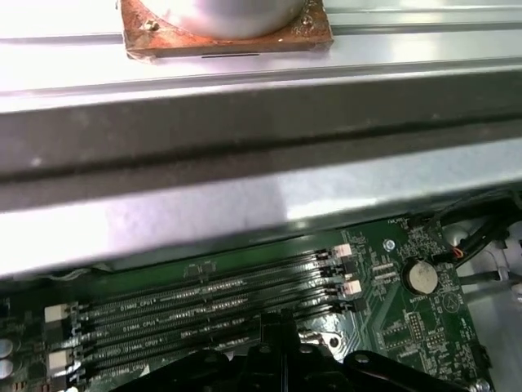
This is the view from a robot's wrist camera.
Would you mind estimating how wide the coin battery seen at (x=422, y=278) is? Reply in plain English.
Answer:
Maybe 2.4 cm.
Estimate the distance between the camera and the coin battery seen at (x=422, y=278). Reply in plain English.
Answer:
19.9 cm.
